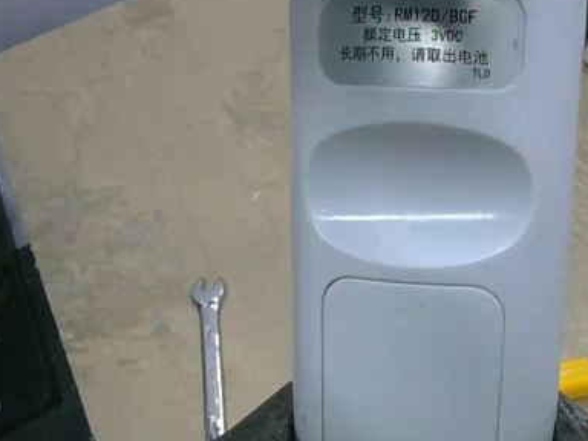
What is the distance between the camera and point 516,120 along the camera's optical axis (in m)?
0.089

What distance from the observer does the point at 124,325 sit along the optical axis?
0.419 meters

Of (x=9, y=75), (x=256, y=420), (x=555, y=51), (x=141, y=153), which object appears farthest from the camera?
(x=9, y=75)

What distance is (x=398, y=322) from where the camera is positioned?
0.317ft

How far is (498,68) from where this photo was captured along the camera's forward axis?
0.290ft

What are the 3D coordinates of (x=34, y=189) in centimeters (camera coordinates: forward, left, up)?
(51.5, 17.7, 2.0)

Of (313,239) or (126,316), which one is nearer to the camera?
(313,239)

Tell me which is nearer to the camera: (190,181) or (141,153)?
(190,181)

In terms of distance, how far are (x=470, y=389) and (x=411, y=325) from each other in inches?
0.52

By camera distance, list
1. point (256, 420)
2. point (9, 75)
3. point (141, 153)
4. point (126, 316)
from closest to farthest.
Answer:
point (256, 420) < point (126, 316) < point (141, 153) < point (9, 75)

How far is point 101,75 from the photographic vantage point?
582mm

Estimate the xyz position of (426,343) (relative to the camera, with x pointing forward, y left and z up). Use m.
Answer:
(0.096, -0.019, -0.018)

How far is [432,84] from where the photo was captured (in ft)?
0.298

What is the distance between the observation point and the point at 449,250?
3.69 inches

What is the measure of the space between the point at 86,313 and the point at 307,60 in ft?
1.204

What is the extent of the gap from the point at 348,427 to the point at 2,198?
18.34 inches

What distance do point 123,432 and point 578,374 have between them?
9.53 inches

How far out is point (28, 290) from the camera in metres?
0.457

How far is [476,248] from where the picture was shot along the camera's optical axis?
0.093 meters

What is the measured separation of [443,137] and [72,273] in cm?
39.8

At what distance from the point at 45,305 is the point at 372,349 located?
0.386 meters

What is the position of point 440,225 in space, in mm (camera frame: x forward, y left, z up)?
(94, -21, -1)
